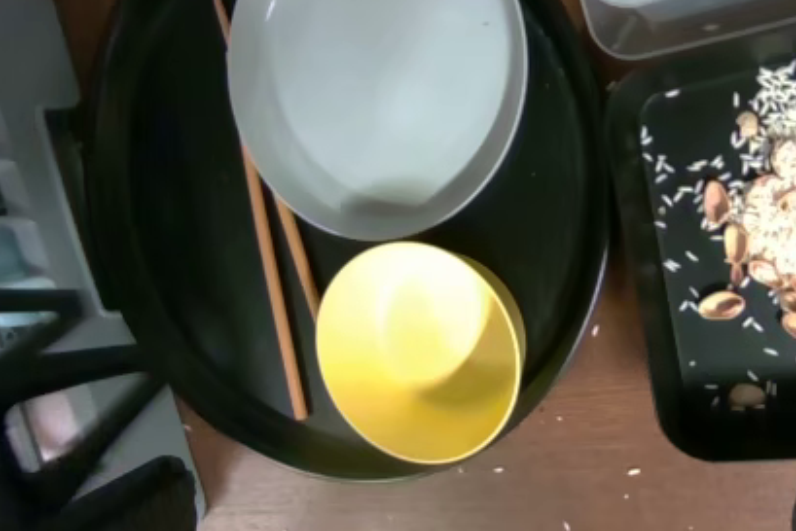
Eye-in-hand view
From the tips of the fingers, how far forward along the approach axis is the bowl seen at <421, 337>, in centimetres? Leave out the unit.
25.2
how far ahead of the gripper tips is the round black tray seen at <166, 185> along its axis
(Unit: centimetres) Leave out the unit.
34.3
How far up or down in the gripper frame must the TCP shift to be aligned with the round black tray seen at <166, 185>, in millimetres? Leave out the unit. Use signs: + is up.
-62
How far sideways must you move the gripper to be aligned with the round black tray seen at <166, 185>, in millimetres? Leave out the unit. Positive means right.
-226
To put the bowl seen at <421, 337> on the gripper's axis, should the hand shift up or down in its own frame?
down
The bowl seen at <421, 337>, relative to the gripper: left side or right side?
left
